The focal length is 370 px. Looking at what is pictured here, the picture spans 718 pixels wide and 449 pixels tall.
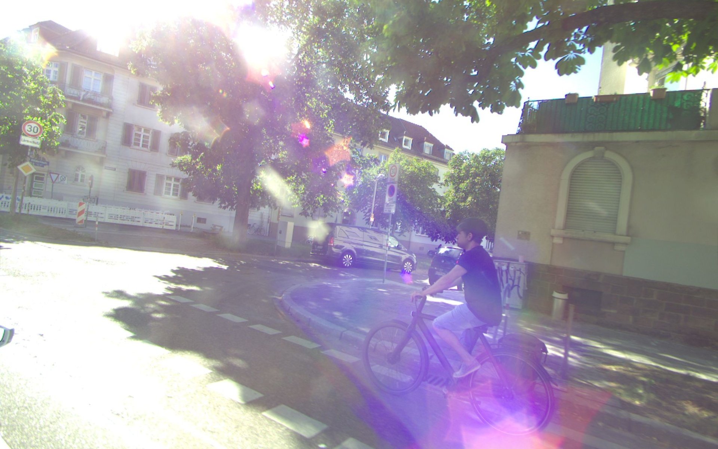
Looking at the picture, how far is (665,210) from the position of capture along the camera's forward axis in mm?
7682

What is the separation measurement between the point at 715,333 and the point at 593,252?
2467 millimetres

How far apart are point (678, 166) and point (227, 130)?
14.6m

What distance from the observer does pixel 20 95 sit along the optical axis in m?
14.3

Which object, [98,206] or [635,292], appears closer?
[635,292]

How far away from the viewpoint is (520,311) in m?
3.15

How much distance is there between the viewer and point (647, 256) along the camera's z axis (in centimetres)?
778

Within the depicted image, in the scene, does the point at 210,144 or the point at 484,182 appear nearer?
the point at 210,144

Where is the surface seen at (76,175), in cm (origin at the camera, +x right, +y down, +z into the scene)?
(-2111, -421, 2743)

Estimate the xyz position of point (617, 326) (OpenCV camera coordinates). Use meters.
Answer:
(5.51, 1.90, 7.92)

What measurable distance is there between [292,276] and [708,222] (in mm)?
9895

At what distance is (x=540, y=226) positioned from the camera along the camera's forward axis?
8.84 meters

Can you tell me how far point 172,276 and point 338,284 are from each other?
14.4 ft

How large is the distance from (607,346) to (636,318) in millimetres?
2154

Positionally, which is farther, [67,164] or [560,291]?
[67,164]

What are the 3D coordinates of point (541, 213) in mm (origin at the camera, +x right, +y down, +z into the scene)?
(4333, -494, 8844)

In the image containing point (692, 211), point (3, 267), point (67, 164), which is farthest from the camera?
point (67, 164)

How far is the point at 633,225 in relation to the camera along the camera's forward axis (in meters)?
7.94

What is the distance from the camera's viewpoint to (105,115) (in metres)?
27.4

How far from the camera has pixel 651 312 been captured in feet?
25.1

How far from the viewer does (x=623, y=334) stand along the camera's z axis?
24.4ft

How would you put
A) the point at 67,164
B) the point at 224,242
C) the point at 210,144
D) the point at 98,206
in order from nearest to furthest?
1. the point at 210,144
2. the point at 224,242
3. the point at 98,206
4. the point at 67,164

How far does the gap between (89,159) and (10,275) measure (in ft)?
85.6
